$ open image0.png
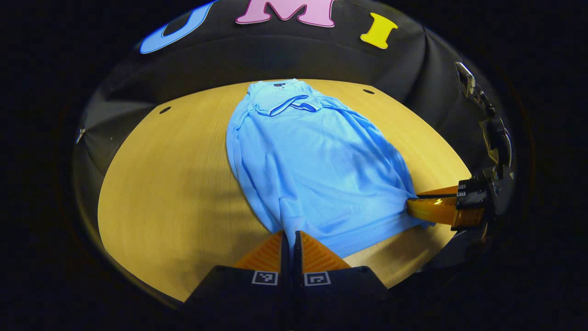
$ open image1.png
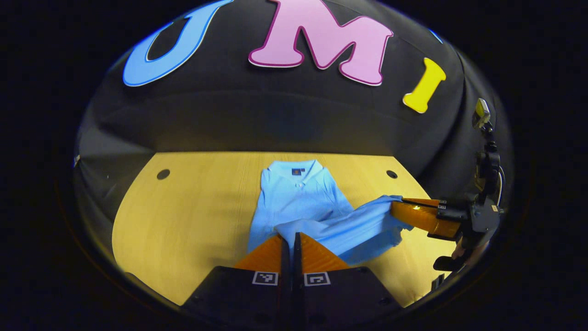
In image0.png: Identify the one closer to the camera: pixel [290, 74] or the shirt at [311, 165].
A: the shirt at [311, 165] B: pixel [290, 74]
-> A
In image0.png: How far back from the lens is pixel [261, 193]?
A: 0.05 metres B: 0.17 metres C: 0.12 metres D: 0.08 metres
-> B
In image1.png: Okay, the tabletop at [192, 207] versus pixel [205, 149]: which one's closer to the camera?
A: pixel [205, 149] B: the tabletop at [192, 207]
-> B
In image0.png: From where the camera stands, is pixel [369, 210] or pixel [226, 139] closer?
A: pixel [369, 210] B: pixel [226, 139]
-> A
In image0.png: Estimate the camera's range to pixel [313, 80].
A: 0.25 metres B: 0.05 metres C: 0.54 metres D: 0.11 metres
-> C
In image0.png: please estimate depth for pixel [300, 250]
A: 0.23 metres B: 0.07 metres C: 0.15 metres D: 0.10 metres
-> D
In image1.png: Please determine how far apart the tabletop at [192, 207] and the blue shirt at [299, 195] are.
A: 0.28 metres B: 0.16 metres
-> A
